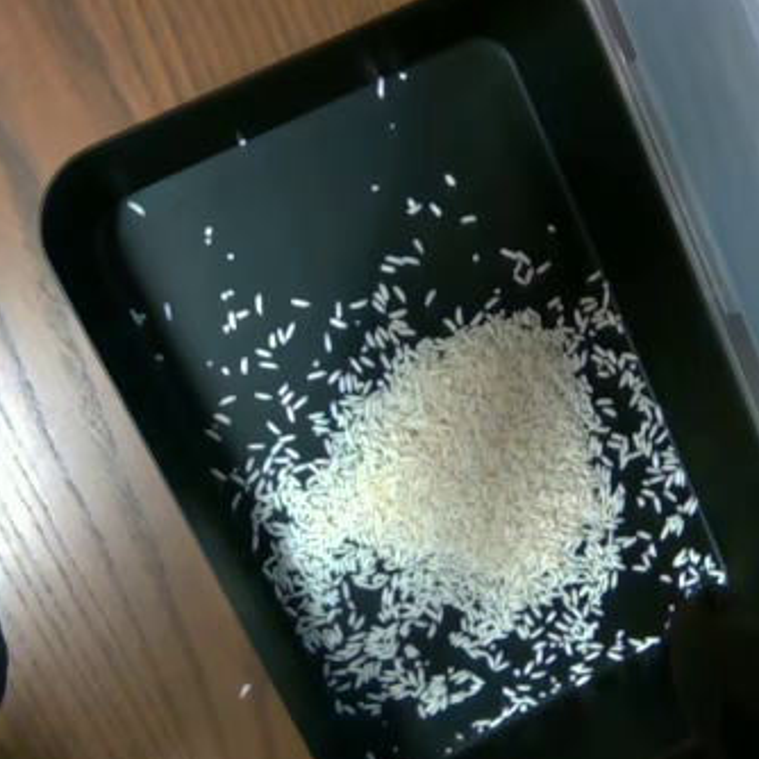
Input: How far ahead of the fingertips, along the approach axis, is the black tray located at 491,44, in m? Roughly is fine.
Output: Roughly 0.22 m.
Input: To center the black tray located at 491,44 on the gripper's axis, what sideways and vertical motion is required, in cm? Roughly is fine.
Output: You'd move 6 cm right and 6 cm up.
